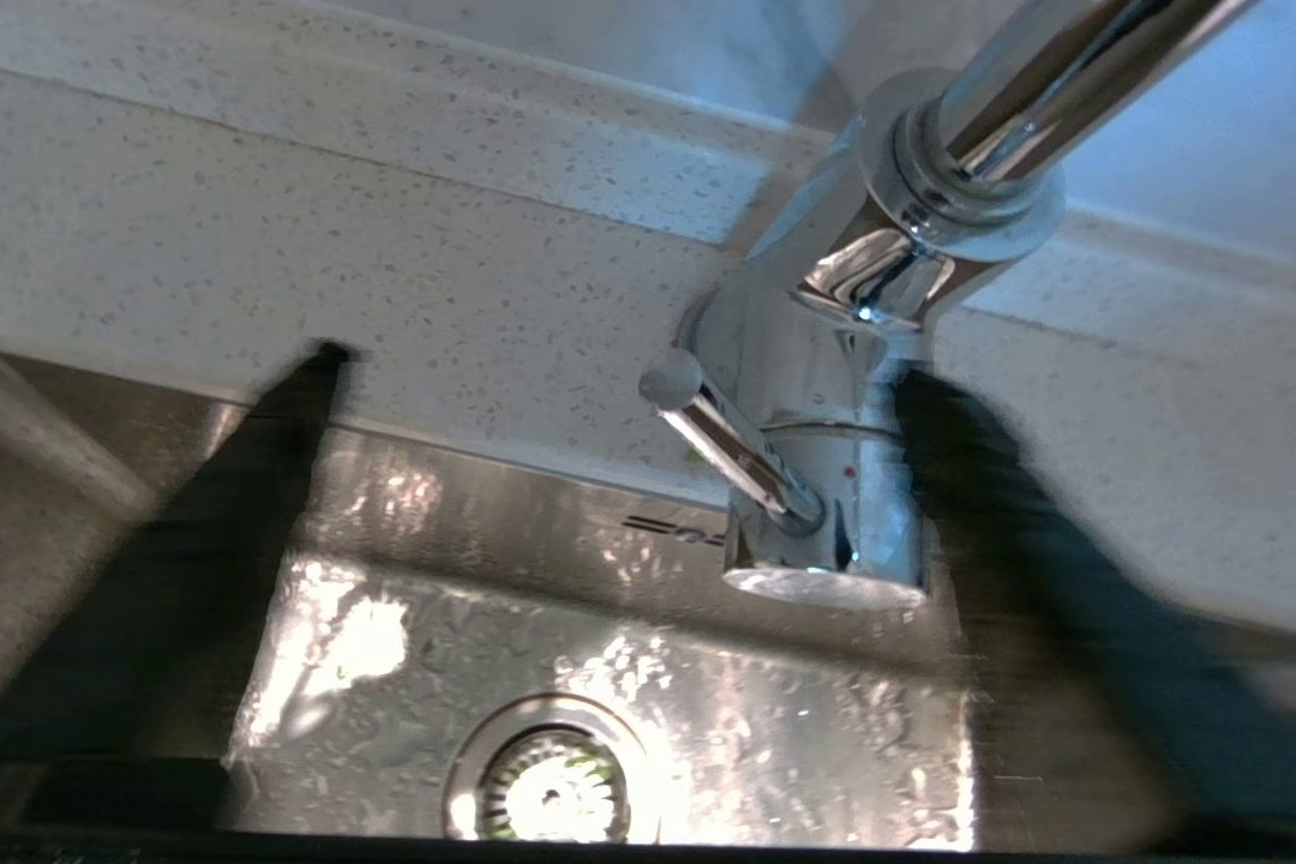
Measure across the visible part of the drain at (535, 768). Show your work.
Real span: about 10.1 cm
Edges: (453, 768), (647, 768)
Span in the image = 647 - 453 = 194 px
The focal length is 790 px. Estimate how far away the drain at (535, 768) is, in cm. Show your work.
Depth = focal length * real span / span in the image = 790 * 10.1 / 194 = 41.1 cm
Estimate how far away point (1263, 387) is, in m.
0.272
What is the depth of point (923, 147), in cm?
13.8
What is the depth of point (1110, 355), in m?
0.270
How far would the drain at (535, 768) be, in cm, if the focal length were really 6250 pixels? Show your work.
Depth = focal length * real span / span in the image = 6250 * 10.1 / 194 = 325.4 cm
